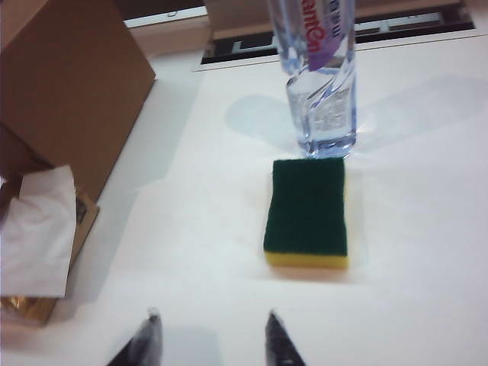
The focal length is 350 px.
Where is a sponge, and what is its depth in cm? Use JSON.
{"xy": [306, 228], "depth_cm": 29.5}
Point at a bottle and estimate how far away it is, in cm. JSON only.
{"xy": [314, 30], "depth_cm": 24.3}
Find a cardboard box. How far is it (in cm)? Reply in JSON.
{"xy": [77, 76], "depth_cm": 38.5}
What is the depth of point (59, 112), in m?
0.36
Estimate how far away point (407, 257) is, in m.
0.29
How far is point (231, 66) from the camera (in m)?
0.51
